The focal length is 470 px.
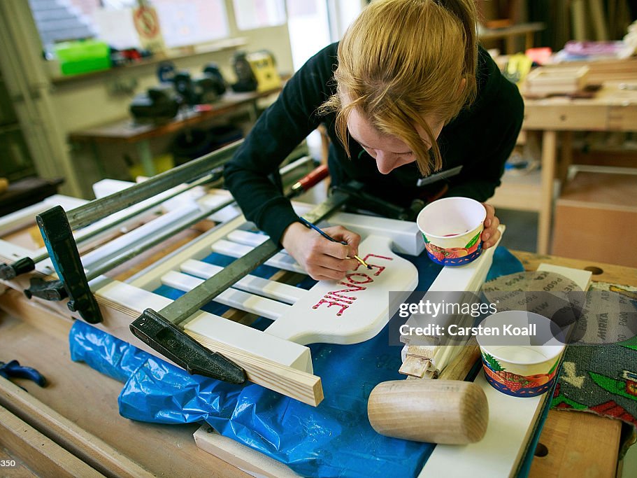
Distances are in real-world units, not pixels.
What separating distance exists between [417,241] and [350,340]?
1.07 ft

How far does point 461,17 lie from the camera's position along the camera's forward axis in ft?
2.37

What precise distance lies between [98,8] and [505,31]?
120 inches

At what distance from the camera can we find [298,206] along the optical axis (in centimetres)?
124

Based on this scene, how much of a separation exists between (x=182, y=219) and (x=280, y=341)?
62 cm

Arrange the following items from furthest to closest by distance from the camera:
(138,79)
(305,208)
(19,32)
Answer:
(138,79), (19,32), (305,208)

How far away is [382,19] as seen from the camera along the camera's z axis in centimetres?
65

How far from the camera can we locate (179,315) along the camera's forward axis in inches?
30.8

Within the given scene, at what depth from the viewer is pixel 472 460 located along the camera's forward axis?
1.92ft

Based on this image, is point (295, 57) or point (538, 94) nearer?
point (538, 94)

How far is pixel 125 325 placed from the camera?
852 millimetres

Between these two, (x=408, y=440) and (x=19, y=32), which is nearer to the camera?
(x=408, y=440)

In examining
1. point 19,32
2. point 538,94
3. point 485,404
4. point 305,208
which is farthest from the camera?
point 19,32

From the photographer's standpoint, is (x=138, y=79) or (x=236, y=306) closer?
(x=236, y=306)

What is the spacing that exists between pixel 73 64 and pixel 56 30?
270 mm

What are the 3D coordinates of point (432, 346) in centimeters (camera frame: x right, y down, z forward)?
(17, 16, 70)

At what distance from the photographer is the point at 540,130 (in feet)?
7.40

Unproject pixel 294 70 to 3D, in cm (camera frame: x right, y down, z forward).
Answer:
(-23, -160, 449)

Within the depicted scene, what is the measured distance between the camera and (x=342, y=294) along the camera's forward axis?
823mm

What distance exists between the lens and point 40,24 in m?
2.69

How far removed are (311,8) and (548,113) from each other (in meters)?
3.55

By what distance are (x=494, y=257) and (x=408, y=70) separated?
571 millimetres

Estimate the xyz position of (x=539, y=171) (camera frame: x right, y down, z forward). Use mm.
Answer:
(1113, -342, 2388)
